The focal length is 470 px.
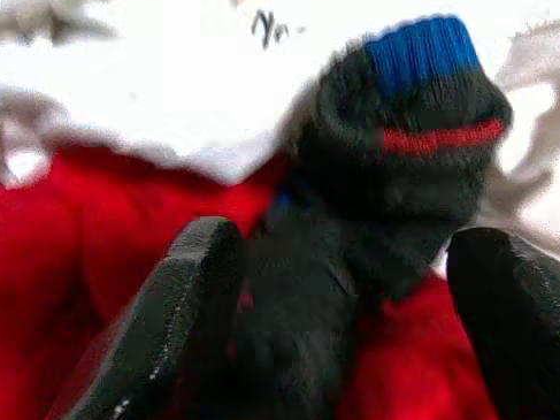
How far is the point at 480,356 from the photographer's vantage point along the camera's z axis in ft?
0.278

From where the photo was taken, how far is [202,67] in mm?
147

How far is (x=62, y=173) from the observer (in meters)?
0.173

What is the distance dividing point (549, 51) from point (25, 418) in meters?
0.190

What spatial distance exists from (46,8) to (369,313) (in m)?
0.134

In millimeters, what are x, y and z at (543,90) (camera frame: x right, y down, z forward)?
(78, -35, 131)

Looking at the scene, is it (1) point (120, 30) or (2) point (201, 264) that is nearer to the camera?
(2) point (201, 264)

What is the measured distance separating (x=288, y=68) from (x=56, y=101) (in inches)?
2.76

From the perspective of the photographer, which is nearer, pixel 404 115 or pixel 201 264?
pixel 201 264

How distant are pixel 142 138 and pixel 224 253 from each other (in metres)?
0.067

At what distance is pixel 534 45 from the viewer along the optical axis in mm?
133

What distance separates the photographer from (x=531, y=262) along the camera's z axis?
0.243 ft

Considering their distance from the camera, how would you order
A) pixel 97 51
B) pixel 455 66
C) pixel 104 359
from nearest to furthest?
pixel 104 359 < pixel 455 66 < pixel 97 51

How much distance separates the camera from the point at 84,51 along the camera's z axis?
142 mm

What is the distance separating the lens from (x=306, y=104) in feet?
0.485

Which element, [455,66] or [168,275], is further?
[455,66]

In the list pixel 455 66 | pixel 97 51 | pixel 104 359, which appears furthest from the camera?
pixel 97 51

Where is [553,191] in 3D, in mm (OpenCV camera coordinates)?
(75, -5, 122)

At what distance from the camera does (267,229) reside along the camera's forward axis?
15.1 centimetres

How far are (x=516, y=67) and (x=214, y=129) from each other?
0.310 feet

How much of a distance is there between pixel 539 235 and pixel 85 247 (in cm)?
14.3

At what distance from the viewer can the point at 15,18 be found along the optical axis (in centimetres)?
14.2

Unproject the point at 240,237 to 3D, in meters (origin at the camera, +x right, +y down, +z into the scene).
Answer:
(-0.008, 0.006, 0.102)
